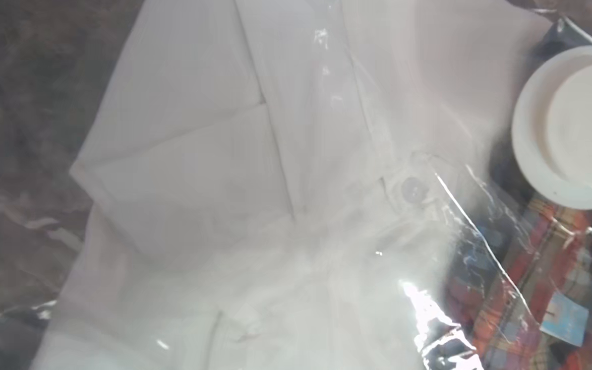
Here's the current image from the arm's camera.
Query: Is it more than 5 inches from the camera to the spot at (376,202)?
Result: yes
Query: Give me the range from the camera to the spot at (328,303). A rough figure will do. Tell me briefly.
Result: 7 inches from the camera.
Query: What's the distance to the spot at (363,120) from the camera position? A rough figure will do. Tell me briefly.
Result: Close to 7 inches.
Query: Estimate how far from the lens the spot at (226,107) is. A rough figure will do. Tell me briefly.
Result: 7 inches, roughly.
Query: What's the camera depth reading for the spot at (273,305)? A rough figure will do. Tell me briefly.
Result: It's about 7 inches away.
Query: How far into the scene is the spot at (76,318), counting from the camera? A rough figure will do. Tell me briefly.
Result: Its depth is about 6 inches.
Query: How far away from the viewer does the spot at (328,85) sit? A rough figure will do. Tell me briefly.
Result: The spot at (328,85) sits about 7 inches away.
